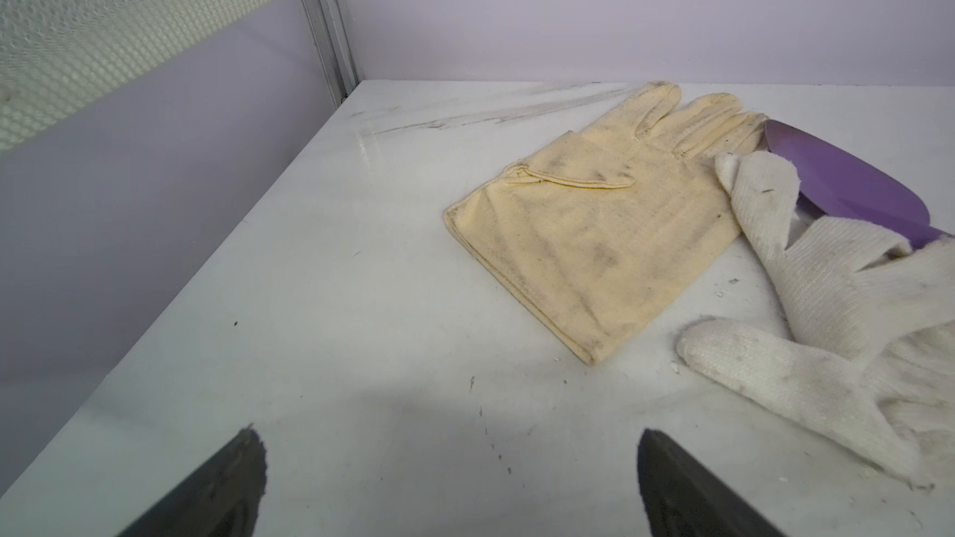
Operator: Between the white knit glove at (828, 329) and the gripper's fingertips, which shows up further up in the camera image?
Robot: In the camera image, the white knit glove at (828, 329) appears further up.
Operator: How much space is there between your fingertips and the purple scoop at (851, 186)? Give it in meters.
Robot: My estimate: 0.292 m.
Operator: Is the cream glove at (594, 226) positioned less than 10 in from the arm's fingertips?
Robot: Yes.
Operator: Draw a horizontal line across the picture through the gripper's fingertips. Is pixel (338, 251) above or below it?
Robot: In the picture, pixel (338, 251) is above the gripper's fingertips.
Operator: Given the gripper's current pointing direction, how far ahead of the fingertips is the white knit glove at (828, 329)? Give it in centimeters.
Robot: Something like 6.7 cm.
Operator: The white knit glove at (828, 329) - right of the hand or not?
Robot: Yes.
